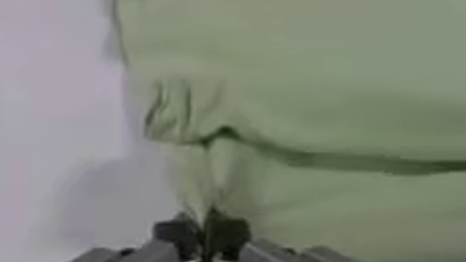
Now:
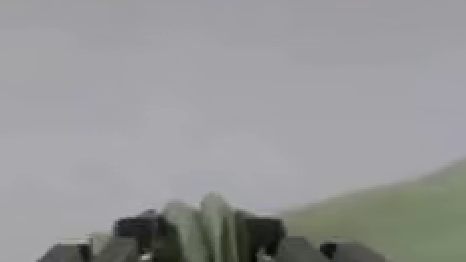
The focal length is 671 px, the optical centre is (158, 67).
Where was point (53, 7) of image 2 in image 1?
out of view
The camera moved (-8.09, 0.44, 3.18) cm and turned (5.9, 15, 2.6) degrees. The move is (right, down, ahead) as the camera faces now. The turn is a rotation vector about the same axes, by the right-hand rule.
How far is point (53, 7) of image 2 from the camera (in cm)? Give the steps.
In image 1: out of view, so can't triangulate
Estimated depth ~ 47.3 cm
